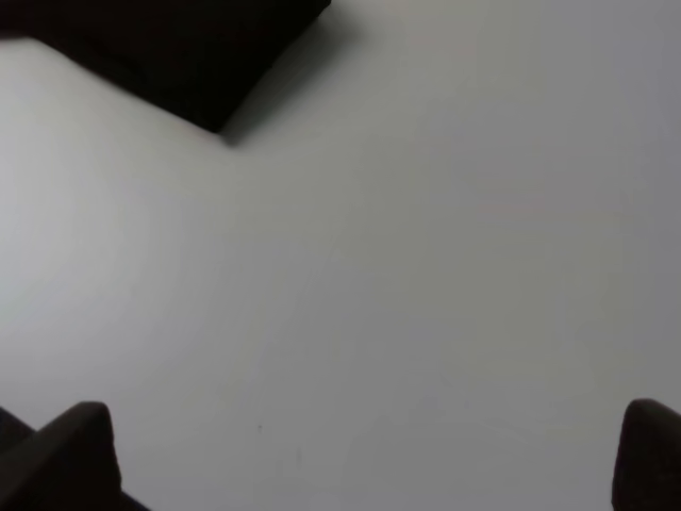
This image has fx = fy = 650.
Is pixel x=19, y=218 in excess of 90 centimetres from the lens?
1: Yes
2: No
2
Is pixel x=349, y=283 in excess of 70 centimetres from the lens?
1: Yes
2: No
2
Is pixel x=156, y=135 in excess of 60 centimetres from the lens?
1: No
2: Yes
1
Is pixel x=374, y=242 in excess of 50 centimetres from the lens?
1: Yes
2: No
2
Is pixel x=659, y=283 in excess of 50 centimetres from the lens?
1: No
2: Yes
1
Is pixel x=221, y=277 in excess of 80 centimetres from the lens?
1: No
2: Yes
1
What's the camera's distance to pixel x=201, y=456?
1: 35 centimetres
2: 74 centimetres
1
